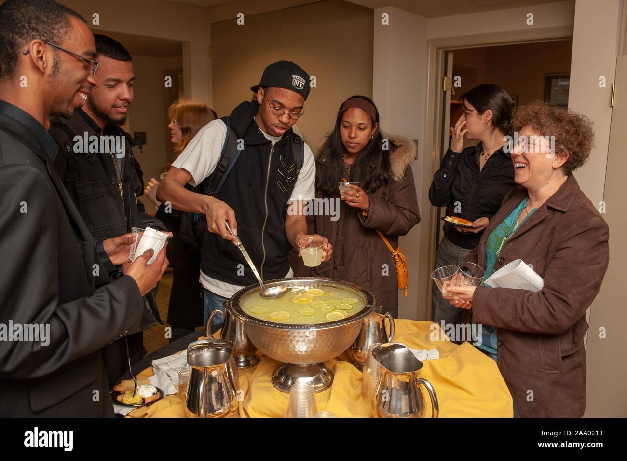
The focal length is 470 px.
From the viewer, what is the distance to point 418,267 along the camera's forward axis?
428 centimetres

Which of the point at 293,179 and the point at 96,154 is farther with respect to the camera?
the point at 293,179

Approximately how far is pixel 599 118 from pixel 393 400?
2.48 m

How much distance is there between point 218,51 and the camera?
214 inches

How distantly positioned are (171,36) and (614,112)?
4.35 m

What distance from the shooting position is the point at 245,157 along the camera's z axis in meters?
2.45

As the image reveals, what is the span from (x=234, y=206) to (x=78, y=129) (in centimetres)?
83

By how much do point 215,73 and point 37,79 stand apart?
4604mm

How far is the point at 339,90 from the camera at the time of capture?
4285 mm

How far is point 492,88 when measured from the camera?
307 centimetres

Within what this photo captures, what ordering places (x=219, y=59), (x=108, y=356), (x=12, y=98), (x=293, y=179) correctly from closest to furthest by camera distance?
1. (x=12, y=98)
2. (x=108, y=356)
3. (x=293, y=179)
4. (x=219, y=59)

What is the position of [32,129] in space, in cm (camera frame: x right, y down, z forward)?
(-68, -25, 115)

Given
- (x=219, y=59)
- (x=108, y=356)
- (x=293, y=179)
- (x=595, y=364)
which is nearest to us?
(x=108, y=356)

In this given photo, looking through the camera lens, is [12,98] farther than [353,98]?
No

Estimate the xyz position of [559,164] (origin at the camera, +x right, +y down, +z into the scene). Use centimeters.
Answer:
(101, -27, 194)

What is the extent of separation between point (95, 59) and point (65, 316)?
683mm

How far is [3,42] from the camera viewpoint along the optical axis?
3.72 ft

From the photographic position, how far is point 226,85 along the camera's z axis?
5.38 metres

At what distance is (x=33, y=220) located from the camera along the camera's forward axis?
1.01m

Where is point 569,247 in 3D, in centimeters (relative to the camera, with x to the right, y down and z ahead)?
(96, 6, 178)

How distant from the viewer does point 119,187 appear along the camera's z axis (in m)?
2.07

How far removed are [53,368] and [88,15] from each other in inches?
178

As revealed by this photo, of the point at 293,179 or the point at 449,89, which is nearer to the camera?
the point at 293,179
